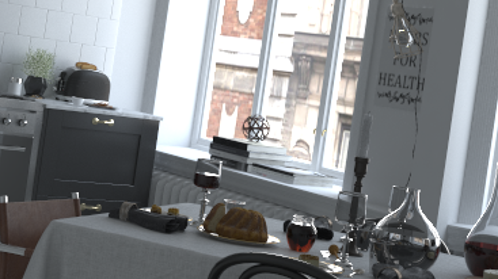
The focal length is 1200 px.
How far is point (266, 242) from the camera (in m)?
3.645
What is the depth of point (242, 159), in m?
6.351
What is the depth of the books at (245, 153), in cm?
636.3
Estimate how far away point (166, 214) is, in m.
3.881
